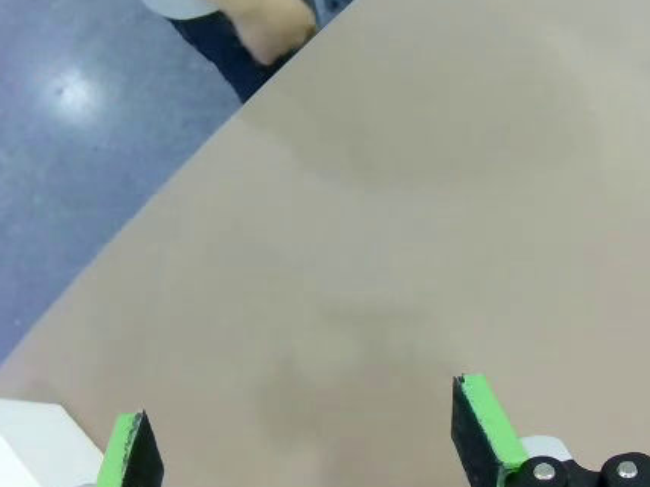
Query: If you stretched a string from the surface at (261, 463) straight to the surface at (413, 314), how long would it be? (Unit: m)
Result: 0.182 metres
Query: distance from camera to the surface at (290, 91)? (Unit: m)
Result: 0.520 metres
Query: What's the camera depth reading for the surface at (377, 240)? (Unit: m)
Result: 0.479 metres
Query: Okay, the surface at (94, 84) versus the surface at (413, 314): which one's closer to the camera?
Result: the surface at (413, 314)
